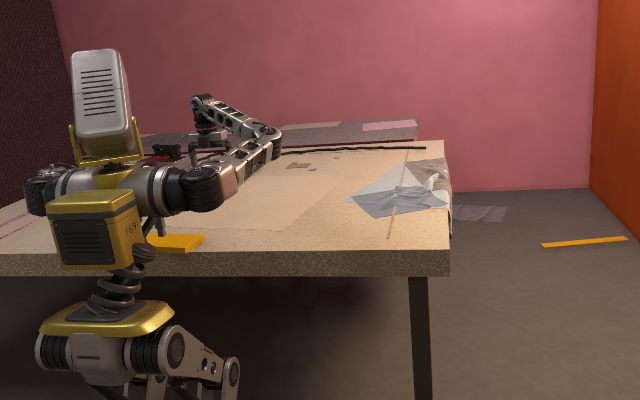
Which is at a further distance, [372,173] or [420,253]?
[372,173]

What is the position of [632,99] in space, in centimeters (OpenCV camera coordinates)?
(185.6, -59.7, 312.9)

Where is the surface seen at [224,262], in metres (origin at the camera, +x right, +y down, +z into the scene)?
(-0.314, 0.205, 1.731)

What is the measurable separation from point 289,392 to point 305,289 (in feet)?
2.92

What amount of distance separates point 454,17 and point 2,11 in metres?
3.46

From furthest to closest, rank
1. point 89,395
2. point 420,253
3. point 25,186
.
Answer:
1. point 89,395
2. point 420,253
3. point 25,186

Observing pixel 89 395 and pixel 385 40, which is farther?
pixel 385 40

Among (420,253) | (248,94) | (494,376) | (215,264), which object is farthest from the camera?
(248,94)

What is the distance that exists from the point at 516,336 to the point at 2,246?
2.13 meters

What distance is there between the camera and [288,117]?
445.7 centimetres

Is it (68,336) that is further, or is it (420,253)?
(420,253)

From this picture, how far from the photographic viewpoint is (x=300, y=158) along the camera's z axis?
294.5 cm

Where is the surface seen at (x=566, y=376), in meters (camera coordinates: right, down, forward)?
(0.947, 0.678, 2.024)

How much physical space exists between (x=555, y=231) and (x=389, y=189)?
1713mm

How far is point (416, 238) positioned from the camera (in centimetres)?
166.1

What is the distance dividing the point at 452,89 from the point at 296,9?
1382 mm

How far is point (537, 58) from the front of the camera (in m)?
3.92

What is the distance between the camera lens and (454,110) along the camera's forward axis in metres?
4.16

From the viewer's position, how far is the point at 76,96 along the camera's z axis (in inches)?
49.38

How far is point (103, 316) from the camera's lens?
1196mm

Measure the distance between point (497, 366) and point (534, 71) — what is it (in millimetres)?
2610

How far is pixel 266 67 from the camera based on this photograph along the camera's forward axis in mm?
4364

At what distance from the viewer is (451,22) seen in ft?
13.01
